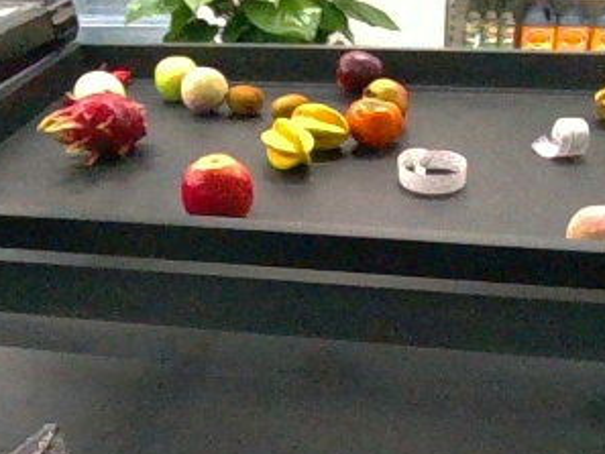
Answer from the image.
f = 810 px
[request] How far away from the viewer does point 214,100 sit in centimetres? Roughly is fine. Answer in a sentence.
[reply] From the look of it, point 214,100 is 145 centimetres from the camera.
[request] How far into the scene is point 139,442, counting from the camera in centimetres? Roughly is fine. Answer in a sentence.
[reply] Seen from the camera, point 139,442 lies at a depth of 72 centimetres.
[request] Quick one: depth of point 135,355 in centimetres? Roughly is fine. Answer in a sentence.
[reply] The depth of point 135,355 is 84 centimetres.
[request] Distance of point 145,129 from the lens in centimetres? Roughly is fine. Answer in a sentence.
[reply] Seen from the camera, point 145,129 lies at a depth of 130 centimetres.
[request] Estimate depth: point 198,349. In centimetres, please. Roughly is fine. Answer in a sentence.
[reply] The estimated depth of point 198,349 from the camera is 84 centimetres.
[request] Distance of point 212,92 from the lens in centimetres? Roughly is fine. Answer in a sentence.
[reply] The camera depth at point 212,92 is 144 centimetres.
